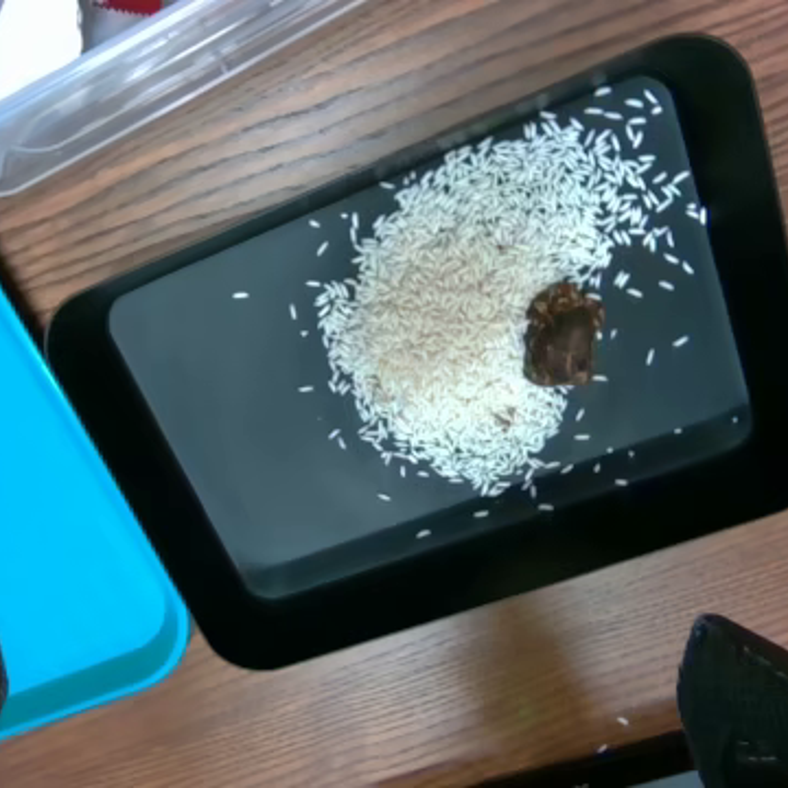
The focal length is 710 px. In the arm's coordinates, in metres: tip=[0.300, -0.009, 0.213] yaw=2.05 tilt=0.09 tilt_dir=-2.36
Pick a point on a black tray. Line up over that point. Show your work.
Black tray: at (316, 565)
Going straight down, the gripper lands at: (354, 298)
Gap right in the image ~ -0.018 m
Gap up in the image ~ -0.134 m
Image right, in the arm's axes = (cos(yaw), sin(yaw)) = (cos(2.05), sin(2.05)) = (-0.461, 0.887)
Image up, in the arm's axes = (-sin(yaw), cos(yaw)) = (-0.887, -0.461)
Move = gap right * image right + gap up * image up = -0.018 * (-0.461, 0.887) + (-0.134) * (-0.887, -0.461) = (0.127, 0.046) m
Target = tip + move = (0.300, -0.009) + (0.127, 0.046) = (0.427, 0.037) m
Distance to move = sqrt(0.127**2 + 0.046**2) = 0.135 m
Lined up already (within 0.02 m)? 0.135 >= 0.02, so no
